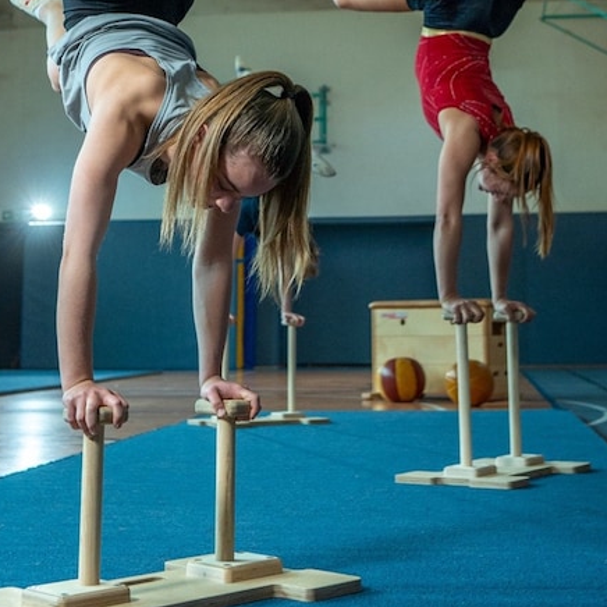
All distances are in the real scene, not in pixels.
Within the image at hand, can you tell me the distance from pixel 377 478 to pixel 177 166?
1.28 metres

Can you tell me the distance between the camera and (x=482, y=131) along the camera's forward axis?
2.52m

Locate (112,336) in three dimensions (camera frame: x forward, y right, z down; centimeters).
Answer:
(999, -221, 38)

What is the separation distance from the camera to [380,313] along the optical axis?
17.8 feet

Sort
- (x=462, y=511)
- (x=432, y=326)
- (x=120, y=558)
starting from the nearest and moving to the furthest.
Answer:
(x=120, y=558)
(x=462, y=511)
(x=432, y=326)

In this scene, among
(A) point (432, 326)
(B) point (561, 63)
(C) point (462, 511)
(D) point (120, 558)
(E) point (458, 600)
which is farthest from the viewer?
(B) point (561, 63)

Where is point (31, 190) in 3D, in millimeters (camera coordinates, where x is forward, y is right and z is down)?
(10320, -3244, -1355)

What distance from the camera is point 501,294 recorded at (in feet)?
8.40

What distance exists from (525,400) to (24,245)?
7.32m

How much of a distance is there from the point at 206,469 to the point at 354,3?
1.49 m

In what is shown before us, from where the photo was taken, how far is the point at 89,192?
128 centimetres

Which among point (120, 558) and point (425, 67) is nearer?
point (120, 558)

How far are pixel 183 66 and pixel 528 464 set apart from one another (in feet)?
4.91

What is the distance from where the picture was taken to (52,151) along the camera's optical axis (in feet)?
33.7

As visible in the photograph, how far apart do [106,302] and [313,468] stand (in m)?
7.87

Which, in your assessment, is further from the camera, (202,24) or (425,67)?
(202,24)

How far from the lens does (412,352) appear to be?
534cm

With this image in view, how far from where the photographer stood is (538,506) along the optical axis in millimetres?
1938

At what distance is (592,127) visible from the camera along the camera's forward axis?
934cm

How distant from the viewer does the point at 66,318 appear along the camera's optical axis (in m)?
1.24

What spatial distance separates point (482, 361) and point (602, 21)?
595 centimetres

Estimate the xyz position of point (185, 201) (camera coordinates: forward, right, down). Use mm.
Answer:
(1331, -182, -159)

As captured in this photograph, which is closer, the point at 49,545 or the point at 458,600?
the point at 458,600
